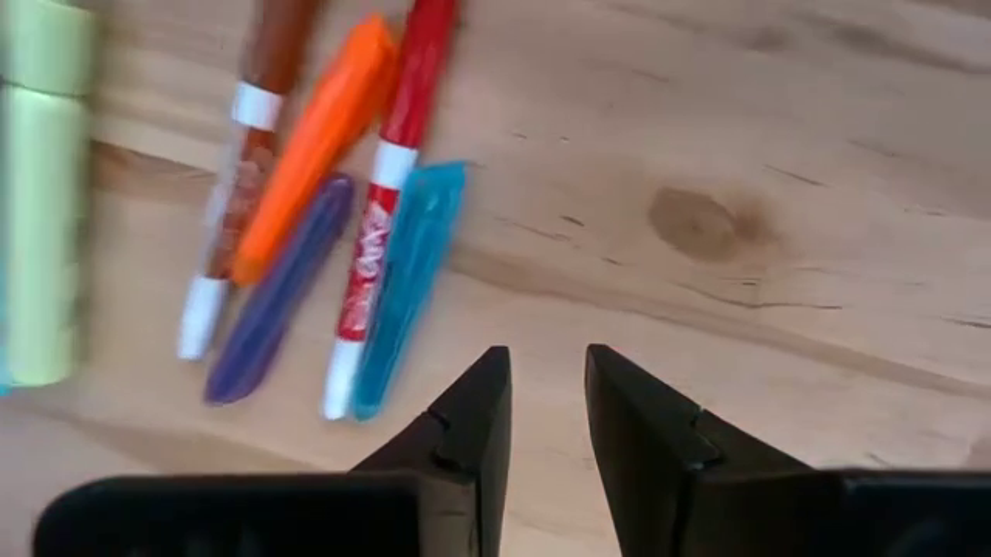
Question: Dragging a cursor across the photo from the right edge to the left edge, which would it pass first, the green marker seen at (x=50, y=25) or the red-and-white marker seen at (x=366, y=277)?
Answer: the red-and-white marker

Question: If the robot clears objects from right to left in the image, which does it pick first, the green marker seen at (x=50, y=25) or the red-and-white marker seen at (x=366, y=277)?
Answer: the red-and-white marker

